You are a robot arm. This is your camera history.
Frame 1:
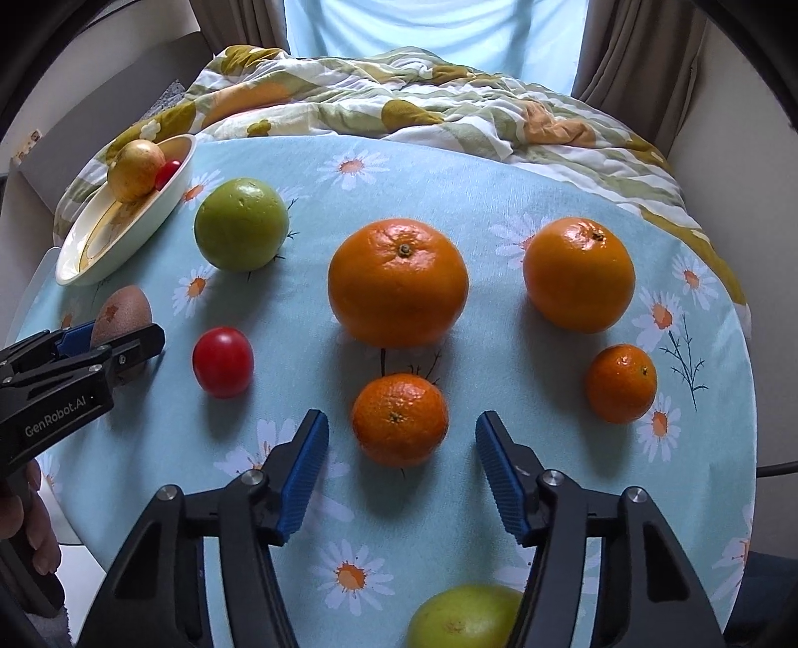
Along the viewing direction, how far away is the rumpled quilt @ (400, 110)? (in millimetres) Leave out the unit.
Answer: 505
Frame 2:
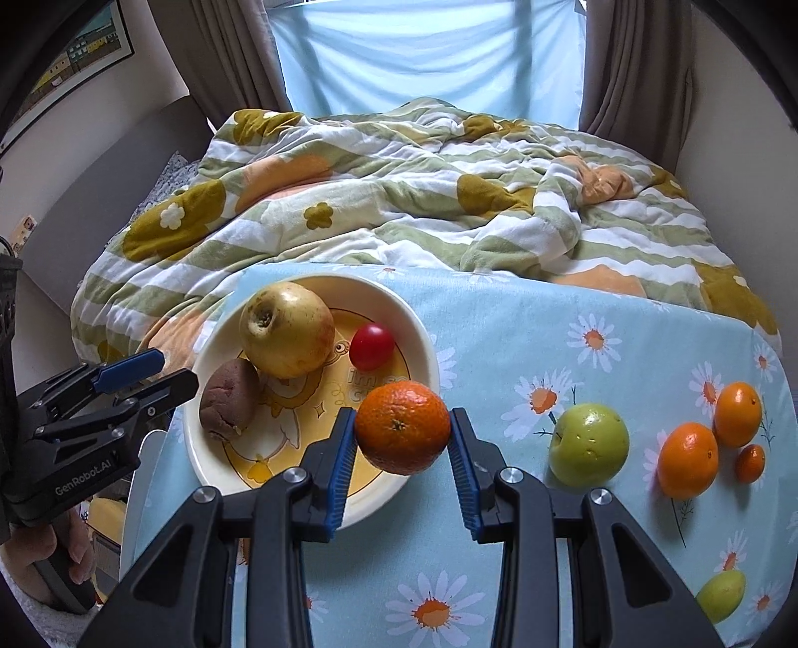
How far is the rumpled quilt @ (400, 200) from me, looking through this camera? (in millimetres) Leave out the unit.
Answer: 600
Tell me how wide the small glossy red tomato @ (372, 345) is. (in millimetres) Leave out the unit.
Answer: 31
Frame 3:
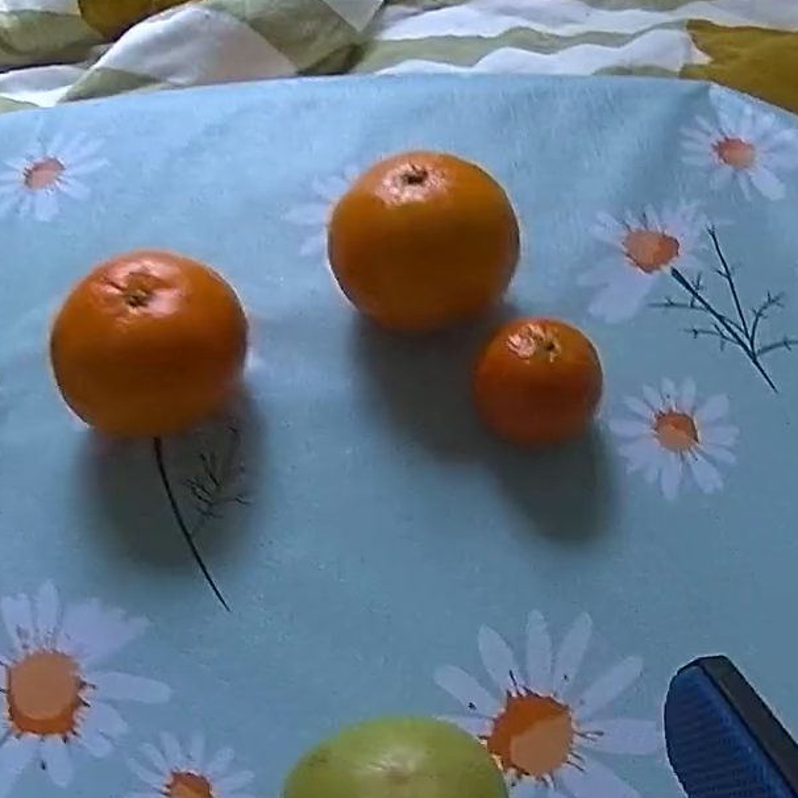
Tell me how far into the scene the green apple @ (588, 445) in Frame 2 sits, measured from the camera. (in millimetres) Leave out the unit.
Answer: 139
